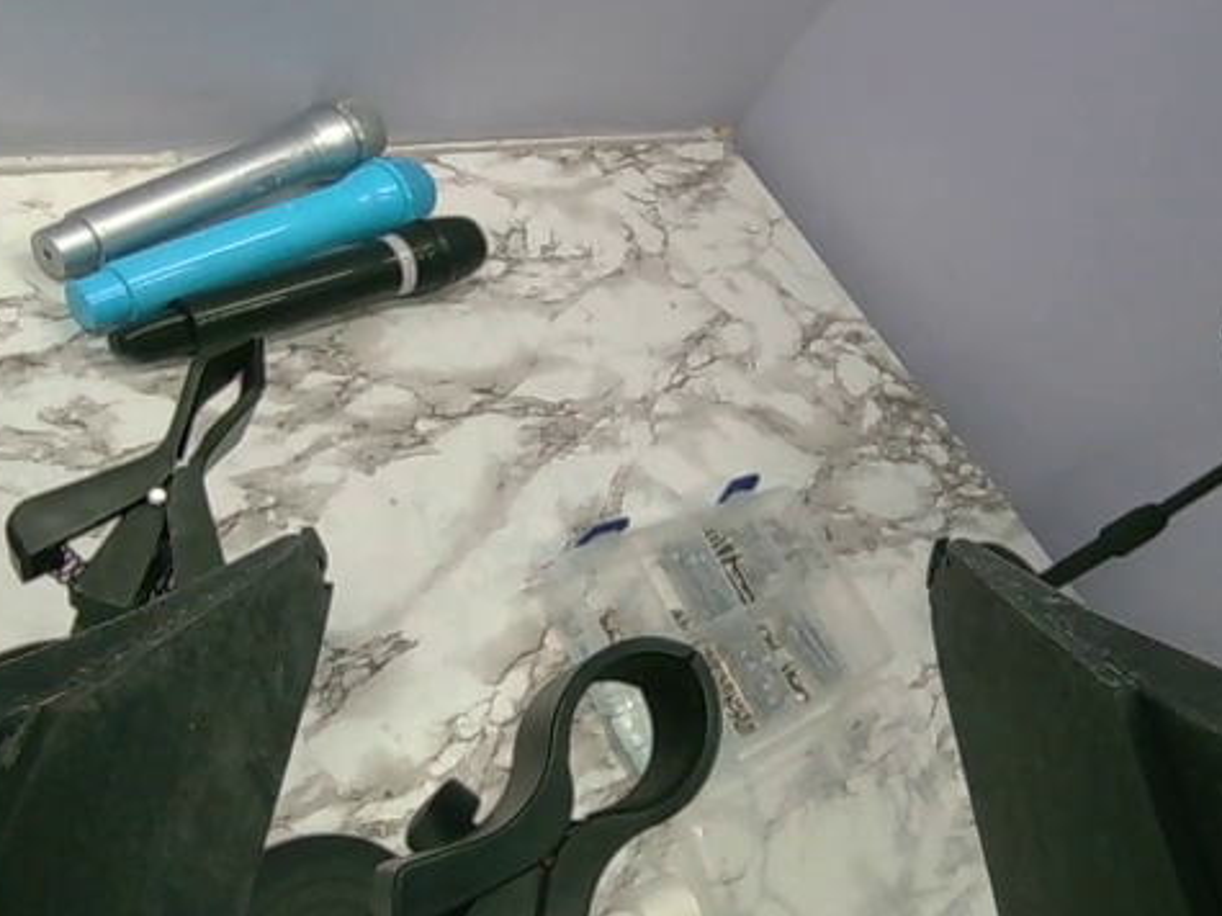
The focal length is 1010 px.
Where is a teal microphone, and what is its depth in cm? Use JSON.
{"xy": [384, 194], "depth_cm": 61.8}
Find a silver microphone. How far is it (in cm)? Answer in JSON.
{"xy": [328, 140], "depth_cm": 62.3}
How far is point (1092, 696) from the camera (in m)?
0.093
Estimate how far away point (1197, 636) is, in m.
0.839
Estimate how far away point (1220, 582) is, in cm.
81.8
